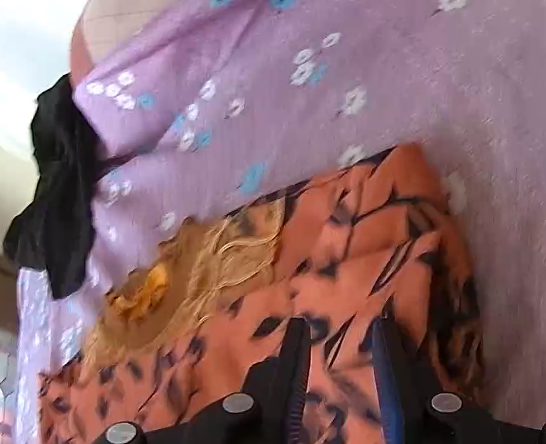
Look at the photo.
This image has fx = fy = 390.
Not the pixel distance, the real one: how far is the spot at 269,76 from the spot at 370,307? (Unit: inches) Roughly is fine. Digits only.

10

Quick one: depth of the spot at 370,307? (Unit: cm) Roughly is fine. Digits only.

14

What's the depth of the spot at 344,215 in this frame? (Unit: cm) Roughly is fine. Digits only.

18

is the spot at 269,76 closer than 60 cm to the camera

yes

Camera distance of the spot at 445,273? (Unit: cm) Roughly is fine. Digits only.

13

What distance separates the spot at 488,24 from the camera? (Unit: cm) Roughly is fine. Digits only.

18

